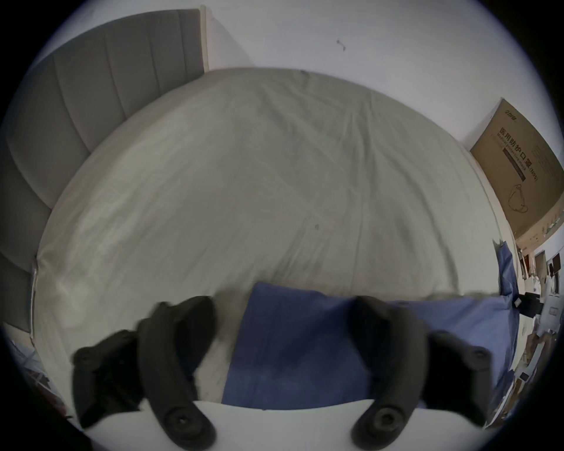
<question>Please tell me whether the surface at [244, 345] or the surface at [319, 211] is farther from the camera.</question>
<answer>the surface at [319, 211]</answer>
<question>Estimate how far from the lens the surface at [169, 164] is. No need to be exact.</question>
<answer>16 centimeters</answer>
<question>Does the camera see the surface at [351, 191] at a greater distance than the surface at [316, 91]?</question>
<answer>nope</answer>
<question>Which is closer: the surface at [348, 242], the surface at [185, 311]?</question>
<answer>the surface at [185, 311]</answer>
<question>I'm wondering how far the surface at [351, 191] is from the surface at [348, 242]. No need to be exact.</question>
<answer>6 centimeters</answer>
